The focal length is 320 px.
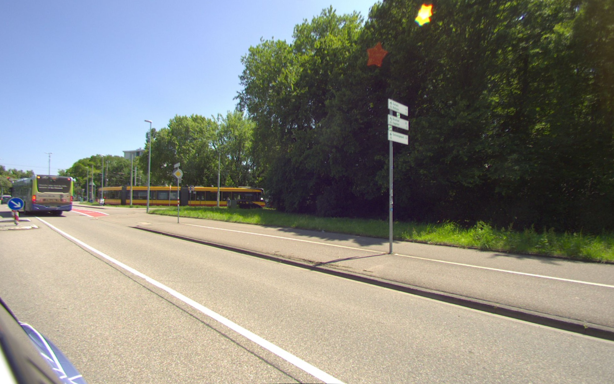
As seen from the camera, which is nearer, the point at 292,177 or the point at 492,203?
the point at 492,203

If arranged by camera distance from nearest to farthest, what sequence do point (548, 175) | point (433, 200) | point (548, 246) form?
point (548, 246) < point (548, 175) < point (433, 200)

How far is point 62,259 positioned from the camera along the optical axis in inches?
303

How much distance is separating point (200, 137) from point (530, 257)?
2860 inches

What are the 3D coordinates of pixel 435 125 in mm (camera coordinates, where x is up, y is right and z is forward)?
(2964, 6255, 14998)

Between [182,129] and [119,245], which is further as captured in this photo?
[182,129]

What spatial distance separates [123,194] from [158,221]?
125 feet

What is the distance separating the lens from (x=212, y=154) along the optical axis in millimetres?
67935

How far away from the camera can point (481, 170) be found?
12858 millimetres

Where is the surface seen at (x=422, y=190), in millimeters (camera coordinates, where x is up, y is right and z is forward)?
(7, 8126, 21481)

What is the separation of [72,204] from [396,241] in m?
25.5

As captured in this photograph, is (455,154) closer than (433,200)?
Yes

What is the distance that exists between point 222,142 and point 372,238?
5844 cm

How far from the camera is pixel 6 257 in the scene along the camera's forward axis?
8.00 meters

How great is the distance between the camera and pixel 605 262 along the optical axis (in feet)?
22.6

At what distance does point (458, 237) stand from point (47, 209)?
2762 cm

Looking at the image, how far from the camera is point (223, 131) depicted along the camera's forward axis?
6801 cm

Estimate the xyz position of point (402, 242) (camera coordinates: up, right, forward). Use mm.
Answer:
(-1602, 3212, 10255)

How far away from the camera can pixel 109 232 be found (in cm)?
1467

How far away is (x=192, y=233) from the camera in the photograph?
13948mm

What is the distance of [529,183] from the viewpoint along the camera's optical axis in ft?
49.4

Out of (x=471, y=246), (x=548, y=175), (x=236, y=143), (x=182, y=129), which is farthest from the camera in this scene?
(x=182, y=129)

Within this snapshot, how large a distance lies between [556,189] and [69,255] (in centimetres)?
1833
